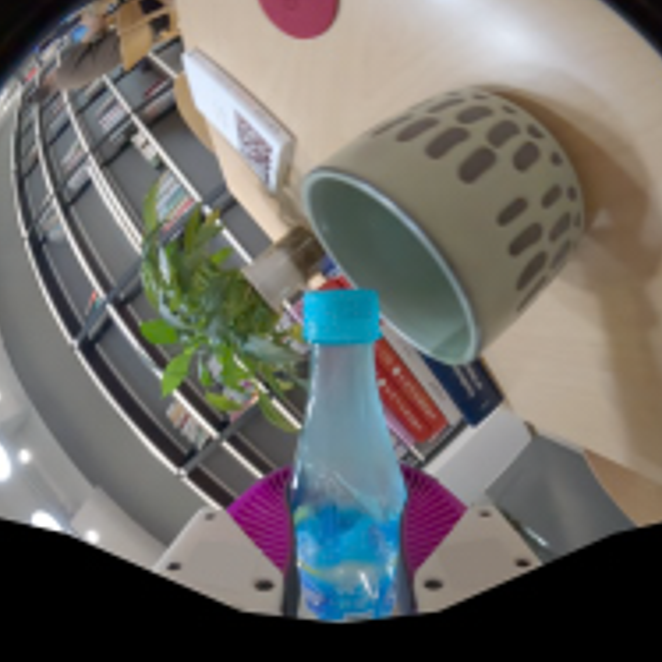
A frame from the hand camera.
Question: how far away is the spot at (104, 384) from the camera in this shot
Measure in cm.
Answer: approximately 154.2 centimetres

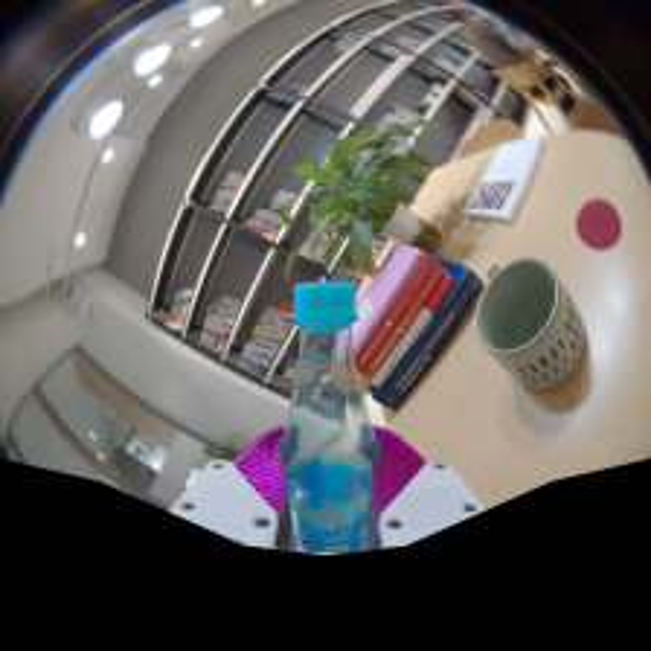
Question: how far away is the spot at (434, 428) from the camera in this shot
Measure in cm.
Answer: approximately 29.9 centimetres

